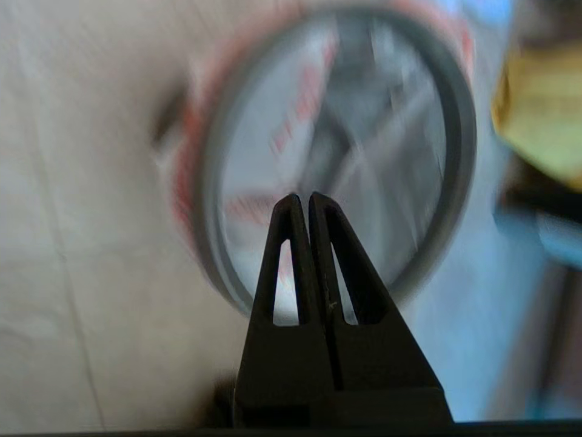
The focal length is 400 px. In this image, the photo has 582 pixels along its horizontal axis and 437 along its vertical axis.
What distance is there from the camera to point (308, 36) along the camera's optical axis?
257mm

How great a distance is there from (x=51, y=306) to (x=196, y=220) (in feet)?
1.148

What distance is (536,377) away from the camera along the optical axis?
4.034ft

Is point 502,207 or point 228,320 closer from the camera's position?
point 228,320

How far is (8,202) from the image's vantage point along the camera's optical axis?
0.430 m

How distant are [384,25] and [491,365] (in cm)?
106.5

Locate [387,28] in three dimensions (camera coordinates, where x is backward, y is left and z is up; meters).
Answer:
(-0.282, -0.068, 0.134)

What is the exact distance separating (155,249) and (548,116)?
692mm

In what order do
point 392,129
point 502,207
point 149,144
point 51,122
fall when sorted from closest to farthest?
point 392,129 < point 51,122 < point 149,144 < point 502,207

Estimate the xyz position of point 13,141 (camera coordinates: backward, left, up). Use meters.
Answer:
(-0.418, 0.307, 0.085)

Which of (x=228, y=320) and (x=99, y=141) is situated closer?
(x=99, y=141)

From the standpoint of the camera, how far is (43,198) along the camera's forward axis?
0.446 meters

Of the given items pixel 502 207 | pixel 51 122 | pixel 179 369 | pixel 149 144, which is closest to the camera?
pixel 51 122

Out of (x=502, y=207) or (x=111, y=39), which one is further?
(x=502, y=207)

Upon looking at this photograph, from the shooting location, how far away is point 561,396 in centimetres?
118.4

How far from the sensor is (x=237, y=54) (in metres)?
0.238

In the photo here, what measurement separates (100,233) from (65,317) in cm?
12.0

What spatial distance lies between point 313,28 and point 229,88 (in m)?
0.069

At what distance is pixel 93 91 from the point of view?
0.444 meters

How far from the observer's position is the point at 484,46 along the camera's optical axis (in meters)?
0.722

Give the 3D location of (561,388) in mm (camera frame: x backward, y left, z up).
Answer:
(-1179, -791, -499)

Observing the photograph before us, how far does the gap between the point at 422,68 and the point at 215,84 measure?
0.172m

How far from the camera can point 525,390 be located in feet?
4.002
